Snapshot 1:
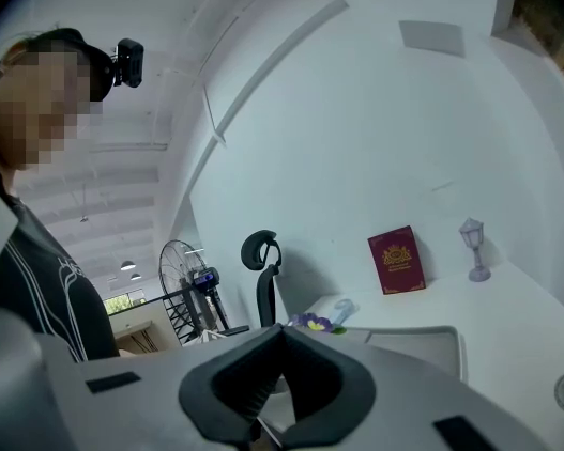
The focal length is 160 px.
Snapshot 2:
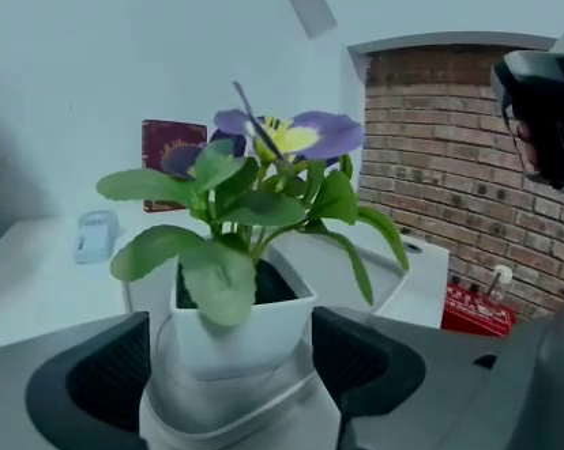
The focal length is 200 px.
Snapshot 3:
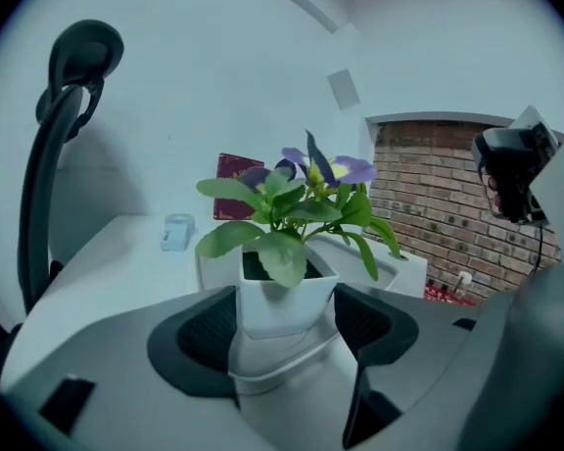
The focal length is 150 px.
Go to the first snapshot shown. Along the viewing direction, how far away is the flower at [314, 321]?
approx. 25.4 centimeters
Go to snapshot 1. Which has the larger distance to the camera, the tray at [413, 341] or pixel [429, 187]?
pixel [429, 187]
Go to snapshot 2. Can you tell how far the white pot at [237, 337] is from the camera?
approx. 8.1 centimeters
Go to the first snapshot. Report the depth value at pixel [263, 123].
approx. 88.0 centimeters
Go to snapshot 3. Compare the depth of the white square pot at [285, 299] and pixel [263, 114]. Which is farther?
pixel [263, 114]
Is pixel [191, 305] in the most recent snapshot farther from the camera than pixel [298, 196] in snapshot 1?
no
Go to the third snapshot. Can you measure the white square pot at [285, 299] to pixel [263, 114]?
approx. 63.7 centimeters
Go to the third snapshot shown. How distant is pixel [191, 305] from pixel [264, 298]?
approx. 3.8 centimeters
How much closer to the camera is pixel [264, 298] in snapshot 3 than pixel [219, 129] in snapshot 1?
107.6 centimeters
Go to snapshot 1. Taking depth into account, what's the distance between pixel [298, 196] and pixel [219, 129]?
approx. 92.8 centimeters
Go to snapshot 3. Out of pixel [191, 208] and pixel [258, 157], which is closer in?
pixel [191, 208]
